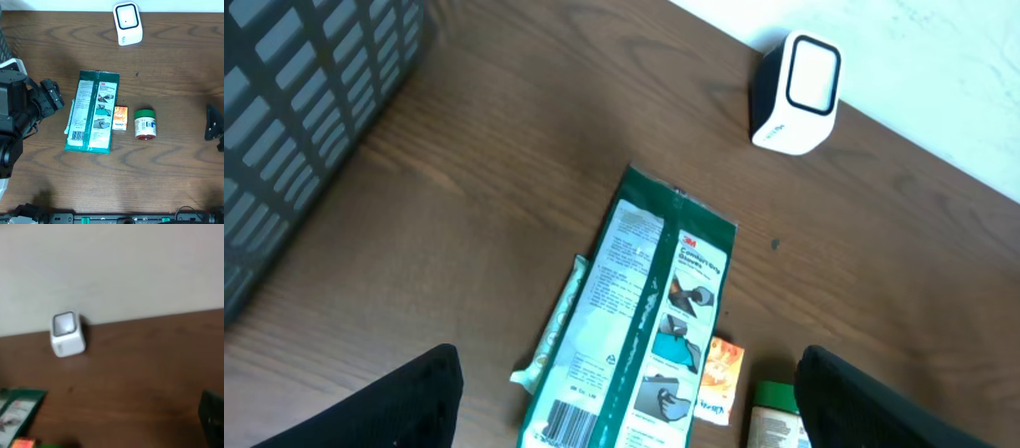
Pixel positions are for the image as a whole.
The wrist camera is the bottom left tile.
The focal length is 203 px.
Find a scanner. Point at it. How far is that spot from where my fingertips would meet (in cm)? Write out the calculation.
Where the fingertips would meet: pixel (93, 409), depth ~ 9.5 cm
Scanner: pixel (66, 335), depth ~ 57.4 cm
Forward = object depth - fingertip depth = 57.4 - 9.5 = 47.9 cm
Right of the fingertips ~ -7.8 cm
Down from the fingertips ~ -3.5 cm
Distance = sqrt(forward**2 + right**2 + down**2) = sqrt(47.9**2 + (-7.8)**2 + (-3.5)**2) = 48.7 cm
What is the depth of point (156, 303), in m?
0.617
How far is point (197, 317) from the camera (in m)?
0.585
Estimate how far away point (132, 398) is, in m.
0.436
